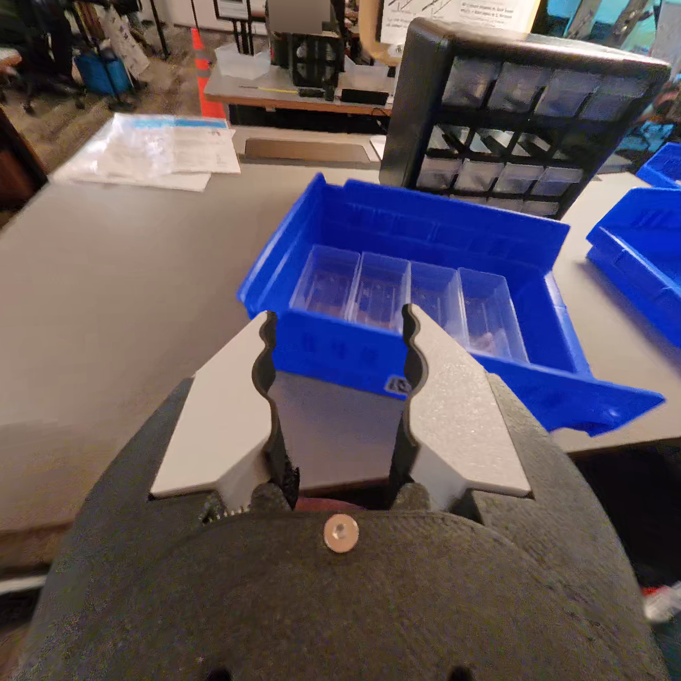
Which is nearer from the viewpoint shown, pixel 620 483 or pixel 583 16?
pixel 620 483

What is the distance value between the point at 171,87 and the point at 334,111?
3.313 metres

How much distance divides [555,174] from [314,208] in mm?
345

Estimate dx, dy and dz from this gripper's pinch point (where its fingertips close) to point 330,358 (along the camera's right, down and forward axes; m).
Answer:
(-0.008, 0.031, 0.078)

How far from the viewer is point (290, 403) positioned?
0.257 metres

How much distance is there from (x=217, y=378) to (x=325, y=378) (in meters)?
0.178

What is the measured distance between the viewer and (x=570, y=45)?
0.317 meters

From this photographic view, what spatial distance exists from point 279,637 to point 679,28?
146.76 inches

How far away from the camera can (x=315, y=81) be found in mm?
1619

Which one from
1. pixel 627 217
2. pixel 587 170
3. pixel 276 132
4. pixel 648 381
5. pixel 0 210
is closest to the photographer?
pixel 648 381

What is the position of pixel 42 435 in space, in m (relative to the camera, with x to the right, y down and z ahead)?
(-0.228, 0.072, 0.219)

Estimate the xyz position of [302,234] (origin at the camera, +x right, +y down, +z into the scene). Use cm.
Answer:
(-3.9, -10.8, 29.0)

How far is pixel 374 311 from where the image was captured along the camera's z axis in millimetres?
322

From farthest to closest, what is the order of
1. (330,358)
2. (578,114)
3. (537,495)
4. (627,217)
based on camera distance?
(627,217), (578,114), (330,358), (537,495)

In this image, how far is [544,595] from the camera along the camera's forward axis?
0.043 meters

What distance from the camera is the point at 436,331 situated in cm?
11.2

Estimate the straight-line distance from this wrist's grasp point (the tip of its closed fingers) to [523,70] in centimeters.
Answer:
35.9

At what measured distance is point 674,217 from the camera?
43.0cm

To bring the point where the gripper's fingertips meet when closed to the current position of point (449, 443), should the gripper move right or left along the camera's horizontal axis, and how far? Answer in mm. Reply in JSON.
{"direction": "right", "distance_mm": 27}

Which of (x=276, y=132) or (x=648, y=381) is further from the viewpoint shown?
(x=276, y=132)

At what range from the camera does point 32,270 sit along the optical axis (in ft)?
1.046

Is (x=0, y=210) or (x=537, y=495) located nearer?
(x=537, y=495)

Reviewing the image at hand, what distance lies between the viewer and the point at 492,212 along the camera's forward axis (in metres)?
0.305

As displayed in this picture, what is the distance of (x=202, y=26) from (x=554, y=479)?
7340mm

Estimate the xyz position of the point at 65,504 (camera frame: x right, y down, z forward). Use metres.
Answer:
(-0.187, 0.111, 0.194)

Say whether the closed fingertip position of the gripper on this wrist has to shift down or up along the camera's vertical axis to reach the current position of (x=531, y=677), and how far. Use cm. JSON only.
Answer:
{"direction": "down", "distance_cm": 5.9}

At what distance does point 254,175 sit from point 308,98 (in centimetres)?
143.4
